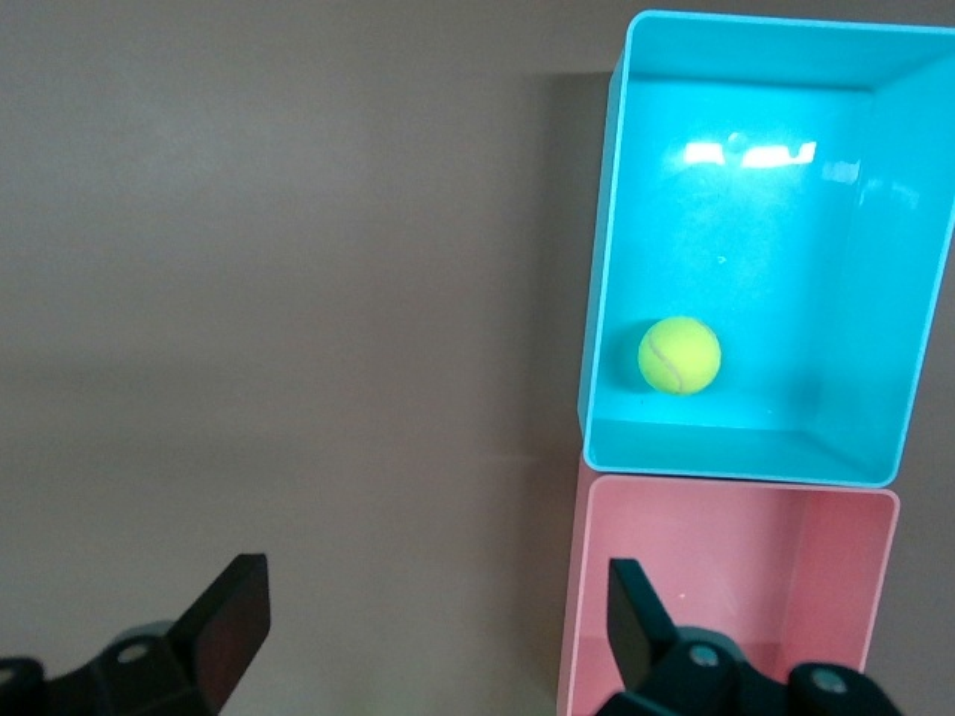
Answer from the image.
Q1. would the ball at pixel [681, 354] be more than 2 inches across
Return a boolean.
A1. True

